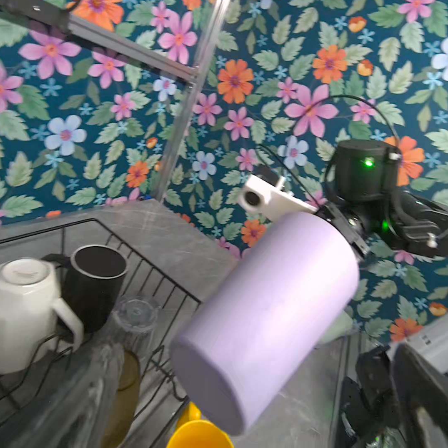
- The lilac tumbler wider than 4 in? Reply YES or NO.
- NO
- In terms of the image's left and right, which way does the white mug at (19, 303) go to reach the lilac tumbler?
- right
- Which horizontal direction does the black mug at (94, 266) take toward the white mug at (19, 303) in this image, right or left?
- left
- to bring the lilac tumbler to the black mug at (94, 266), closer to camera or farther from camera?
- farther
- relative to the camera, is the white mug at (19, 303) farther or closer than the lilac tumbler?
- farther
